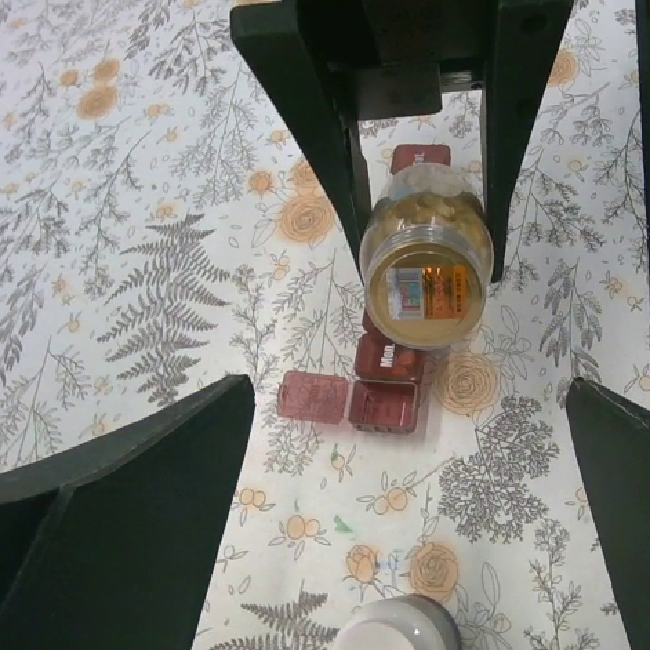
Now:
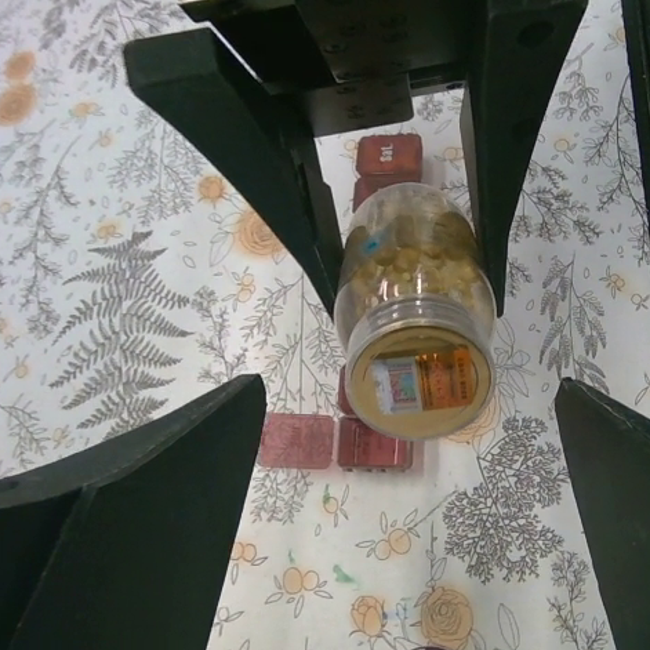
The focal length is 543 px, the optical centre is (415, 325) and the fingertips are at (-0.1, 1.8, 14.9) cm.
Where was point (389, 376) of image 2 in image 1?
[400, 283]
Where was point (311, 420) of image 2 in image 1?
[328, 382]
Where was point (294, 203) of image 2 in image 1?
[338, 156]
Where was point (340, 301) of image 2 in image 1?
[366, 238]
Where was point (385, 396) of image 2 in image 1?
[395, 302]
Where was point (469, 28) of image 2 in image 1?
[488, 26]
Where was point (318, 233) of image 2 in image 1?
[353, 188]
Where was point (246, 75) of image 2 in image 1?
[314, 48]
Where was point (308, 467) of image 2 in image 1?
[322, 421]
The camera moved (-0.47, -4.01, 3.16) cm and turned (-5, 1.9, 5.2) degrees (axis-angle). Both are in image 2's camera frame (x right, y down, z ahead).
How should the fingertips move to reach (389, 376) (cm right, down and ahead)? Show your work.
Match in image 1: (400, 283)
Lens distortion: small
With the camera's turn undone = (400, 283) rotated by (5, -1.9, -5.2) degrees = (376, 237)
Parallax in y = 237 − 376 = -139 px
Pixels from centre = 237 − 325 = -88 px
Depth = (focal length × move down − pixels from centre × move ahead) ÷ parallax = (543 × (-4.01) − (-88) × 3.16) ÷ (-139) = (-2177.43 − (-278.08)) ÷ (-139) = -1899.35 ÷ (-139) = 13.7 cm
Right of the camera = (x − centre x) × depth ÷ focal length = (389 − 415) × 13.7 ÷ 543 = -0.7 cm
Down from the camera = (y − centre y) × depth ÷ focal length = (376 − 325) × 13.7 ÷ 543 = 1.3 cm
From the fingertips = (right, down, depth) − fingertips = (-0.7, 1.3, 13.7) − (-0.1, 1.8, 14.9) = (-0.6, -0.5, -1.2) cm
If I closed now, would that point be between the fingertips? maybe
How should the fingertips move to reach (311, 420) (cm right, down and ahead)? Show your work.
Match in image 1: (328, 382)
Lens distortion: small
With the camera's turn undone = (328, 382) rotated by (5, -1.9, -5.2) degrees = (313, 343)
Parallax in y = 343 − 420 = -77 px
Pixels from centre = 343 − 325 = 18 px
Depth = (focal length × move down − pixels from centre × move ahead) ÷ parallax = (543 × (-4.01) − 18 × 3.16) ÷ (-77) = (-2177.43 − 56.88) ÷ (-77) = -2234.31 ÷ (-77) = 29.0 cm
Right of the camera = (x − centre x) × depth ÷ focal length = (311 − 415) × 29.0 ÷ 543 = -5.6 cm
Down from the camera = (y − centre y) × depth ÷ focal length = (420 − 325) × 29.0 ÷ 543 = 5.1 cm
From the fingertips = (right, down, depth) − fingertips = (-5.6, 5.1, 29.0) − (-0.1, 1.8, 14.9) = (-5.5, 3.3, 14.1) cm
If I closed now, would that point be between the fingertips? no
